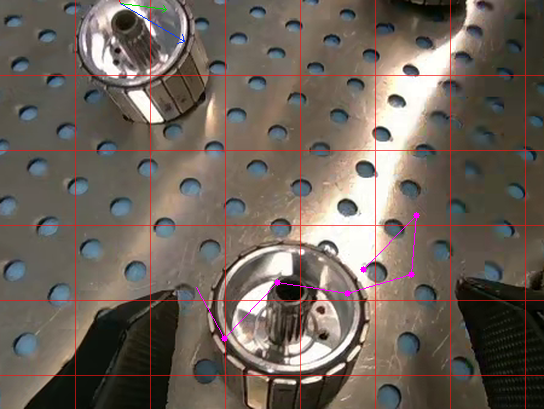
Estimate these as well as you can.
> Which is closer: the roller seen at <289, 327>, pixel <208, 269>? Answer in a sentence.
Of the roller seen at <289, 327> and pixel <208, 269>, the one in front from the camera's view is the roller seen at <289, 327>.
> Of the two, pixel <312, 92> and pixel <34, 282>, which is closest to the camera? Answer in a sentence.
Measured from the camera, the closer of pixel <312, 92> and pixel <34, 282> is pixel <34, 282>.
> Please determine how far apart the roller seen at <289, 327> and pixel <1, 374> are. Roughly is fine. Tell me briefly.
Straight-line distance, the roller seen at <289, 327> to pixel <1, 374>: 7cm.
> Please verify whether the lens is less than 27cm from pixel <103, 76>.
yep
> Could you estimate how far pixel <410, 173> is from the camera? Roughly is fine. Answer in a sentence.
The range from the camera to pixel <410, 173> is 14cm.
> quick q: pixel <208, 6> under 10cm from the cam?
nope
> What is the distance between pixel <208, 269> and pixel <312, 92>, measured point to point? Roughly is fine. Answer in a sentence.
From pixel <208, 269> to pixel <312, 92> it is 7cm.
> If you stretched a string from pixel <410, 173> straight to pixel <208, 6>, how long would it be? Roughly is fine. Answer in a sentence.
distance from pixel <410, 173> to pixel <208, 6> is roughly 10cm
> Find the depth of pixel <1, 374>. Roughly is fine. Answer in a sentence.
The camera sees pixel <1, 374> at a depth of 11cm.
